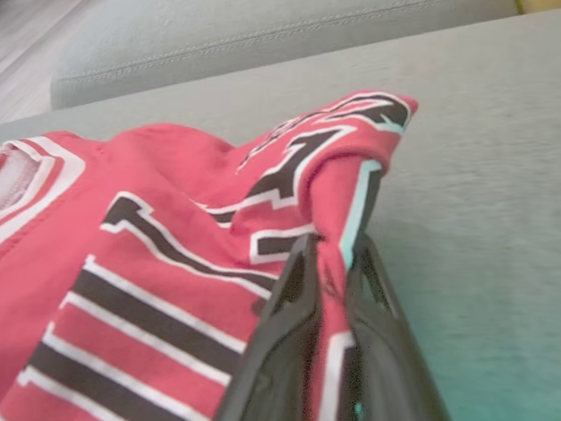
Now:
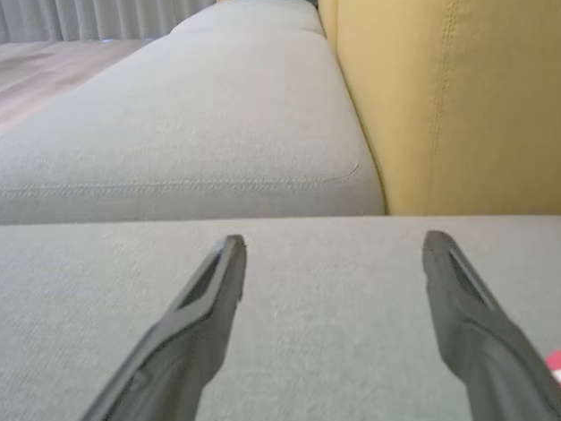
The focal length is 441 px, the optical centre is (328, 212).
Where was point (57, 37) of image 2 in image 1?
out of view
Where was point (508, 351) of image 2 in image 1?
on the gripper
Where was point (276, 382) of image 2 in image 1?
[492, 188]
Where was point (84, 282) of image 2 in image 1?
[214, 123]
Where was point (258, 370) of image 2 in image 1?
[461, 178]
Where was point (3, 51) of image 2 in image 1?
out of view
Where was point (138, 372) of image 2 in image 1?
on the gripper
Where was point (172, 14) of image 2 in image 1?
out of view
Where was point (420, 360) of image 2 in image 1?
out of view
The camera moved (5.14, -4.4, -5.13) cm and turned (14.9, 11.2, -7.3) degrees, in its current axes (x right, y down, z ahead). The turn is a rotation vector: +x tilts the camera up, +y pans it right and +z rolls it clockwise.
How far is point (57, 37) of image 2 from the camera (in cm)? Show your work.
Same point in image 1: out of view, so can't triangulate
Depth by eye ≈ 336.6 cm
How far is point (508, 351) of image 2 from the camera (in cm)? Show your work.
Same point in image 1: it moves with the camera, so can't triangulate
Depth by eye ≈ 7.3 cm
